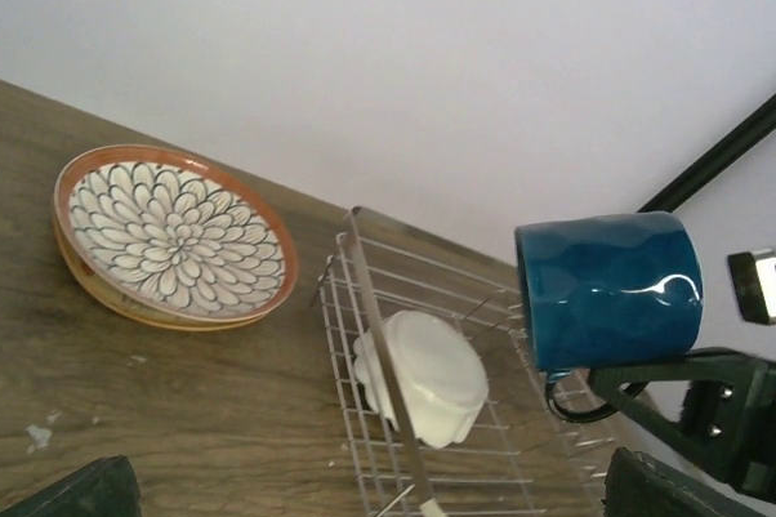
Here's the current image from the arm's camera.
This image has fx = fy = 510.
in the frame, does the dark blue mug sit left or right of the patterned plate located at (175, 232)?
right
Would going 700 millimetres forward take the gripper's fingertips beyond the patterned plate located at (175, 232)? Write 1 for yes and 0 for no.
1
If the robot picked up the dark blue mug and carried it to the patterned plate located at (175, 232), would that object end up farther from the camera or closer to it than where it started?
farther
